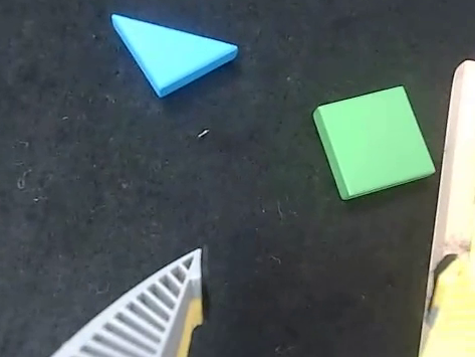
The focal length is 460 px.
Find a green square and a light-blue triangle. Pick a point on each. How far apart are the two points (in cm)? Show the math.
Green square: pixel (375, 146), depth: about 16.6 cm
Light-blue triangle: pixel (172, 57), depth: about 16.7 cm
Difference in the image plane: about 8.1 cm
Depth difference = 16.7 - 16.6 = 0.1 cm
Straight-line distance = sqrt(difference in the image plane^2 + depth difference^2) = sqrt(8.1^2 + 0.1^2) = 8.1 cm
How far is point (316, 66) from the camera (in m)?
0.179
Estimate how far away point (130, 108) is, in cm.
16.8
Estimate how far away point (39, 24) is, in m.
0.171
